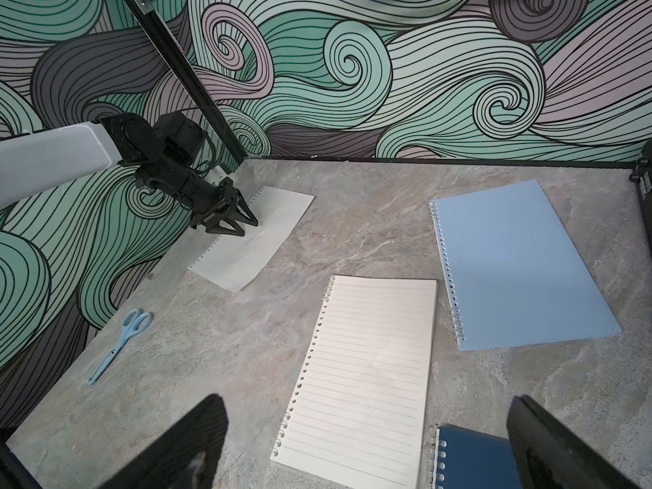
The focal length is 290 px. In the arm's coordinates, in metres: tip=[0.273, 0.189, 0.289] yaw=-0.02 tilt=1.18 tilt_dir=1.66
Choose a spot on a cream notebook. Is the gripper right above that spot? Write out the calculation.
Cream notebook: pixel (367, 351)
Where the gripper would land: (431, 479)
Gap right in the picture: about -0.068 m
Gap up in the picture: about 0.137 m
Picture right, in the arm's axes = (cos(yaw), sin(yaw)) = (cos(-0.02), sin(-0.02)) = (1.000, -0.020)
Picture up, in the arm's axes = (-sin(yaw), cos(yaw)) = (0.020, 1.000)
Move = gap right * picture right + gap up * picture up = -0.068 * (1.000, -0.020) + 0.137 * (0.020, 1.000) = (-0.065, 0.138) m
Target = tip + move = (0.273, 0.189) + (-0.065, 0.138) = (0.208, 0.327) m
Distance to move = sqrt((-0.065)^2 + 0.138^2) = 0.153 m
Lined up (within 0.02 m)? 0.153 >= 0.02, so no
